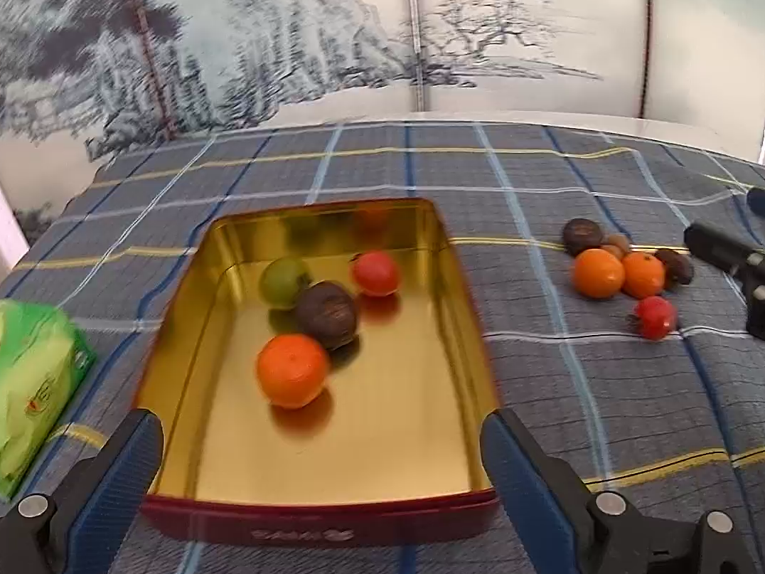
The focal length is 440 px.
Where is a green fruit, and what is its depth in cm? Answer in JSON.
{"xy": [287, 277], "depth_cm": 29.7}
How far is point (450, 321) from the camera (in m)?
0.280
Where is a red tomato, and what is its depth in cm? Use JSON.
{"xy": [374, 270], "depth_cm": 30.0}
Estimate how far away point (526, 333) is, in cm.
26.7
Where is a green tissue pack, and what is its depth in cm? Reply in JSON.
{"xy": [3, 386], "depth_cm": 21.8}
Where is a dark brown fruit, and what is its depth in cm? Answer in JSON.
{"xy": [326, 315], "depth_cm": 27.0}
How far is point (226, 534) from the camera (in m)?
0.174
